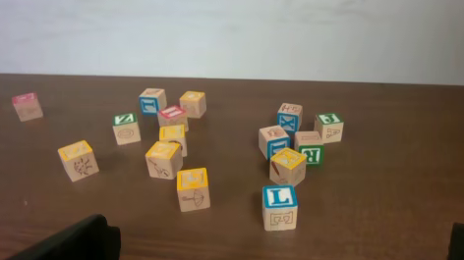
How far does the cube at pixel (163, 156) sit from the plain wooden block at pixel (80, 166) (cm)? Leave out the unit. 10.1
I'm about to grab the cube at pixel (163, 156). How wide is it (cm)? Leave out the unit. 4.0
